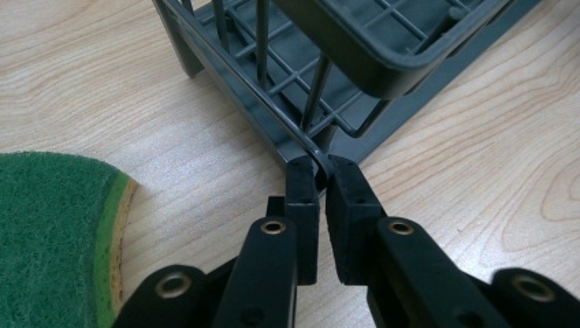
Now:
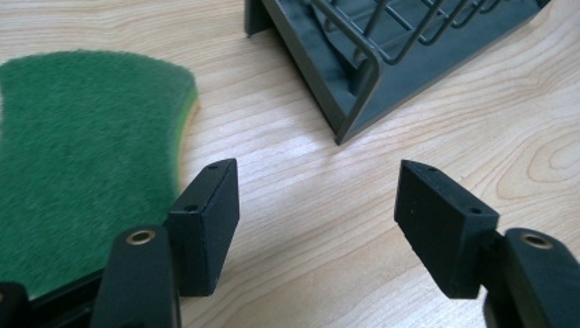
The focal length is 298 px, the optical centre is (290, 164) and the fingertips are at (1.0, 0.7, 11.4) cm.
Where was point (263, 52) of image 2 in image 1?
[210, 96]
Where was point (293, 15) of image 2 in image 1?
[227, 68]
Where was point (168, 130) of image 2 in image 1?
[81, 256]
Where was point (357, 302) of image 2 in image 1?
out of view
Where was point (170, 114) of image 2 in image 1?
[82, 232]
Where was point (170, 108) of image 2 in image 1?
[82, 225]
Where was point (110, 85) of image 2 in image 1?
[2, 207]
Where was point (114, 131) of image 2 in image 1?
[11, 274]
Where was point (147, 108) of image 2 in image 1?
[51, 232]
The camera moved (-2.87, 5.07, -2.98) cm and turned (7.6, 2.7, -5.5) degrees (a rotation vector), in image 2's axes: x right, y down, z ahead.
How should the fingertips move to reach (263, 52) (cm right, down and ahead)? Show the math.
Match in image 1: (210, 96)
Lens distortion: small
With the camera's turn undone = (210, 96) rotated by (-7.6, -2.7, 5.5) degrees = (202, 128)
Disparity in y = 128 - 52 = 76 px
Pixels from centre = 128 - 164 = -36 px
Depth = (focal length · move down - pixels from centre · move ahead) / disparity = (298 · 5.07 - (-36) · (-2.98)) / 76 = (1510.86 - 107.28) / 76 = 1403.58 / 76 = 18.5 cm
Right of the camera = (x - centre x) · depth / focal length = (263 - 290) · 18.5 / 298 = -1.7 cm
Down from the camera = (y - centre y) · depth / focal length = (52 - 164) · 18.5 / 298 = -7.0 cm
Offset = (right, down, depth) - fingertips = (-1.7, -7.0, 18.5) - (1.0, 0.7, 11.4) = (-2.7, -7.7, 7.1) cm
Would the fingertips close on that exact spot? no
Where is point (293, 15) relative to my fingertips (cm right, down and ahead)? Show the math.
Match in image 1: (227, 68)
Lens distortion: small
With the camera's turn undone = (227, 68) rotated by (-7.6, -2.7, 5.5) degrees = (222, 103)
Disparity in y = 103 - 15 = 88 px
Pixels from centre = 103 - 164 = -61 px
Depth = (focal length · move down - pixels from centre · move ahead) / disparity = (298 · 5.07 - (-61) · (-2.98)) / 88 = (1510.86 - 181.78) / 88 = 1329.08 / 88 = 15.1 cm
Right of the camera = (x - centre x) · depth / focal length = (293 - 290) · 15.1 / 298 = 0.2 cm
Down from the camera = (y - centre y) · depth / focal length = (15 - 164) · 15.1 / 298 = -7.6 cm
Offset = (right, down, depth) - fingertips = (0.2, -7.6, 15.1) - (1.0, 0.7, 11.4) = (-0.8, -8.3, 3.7) cm
Would the fingertips close on that exact spot? no
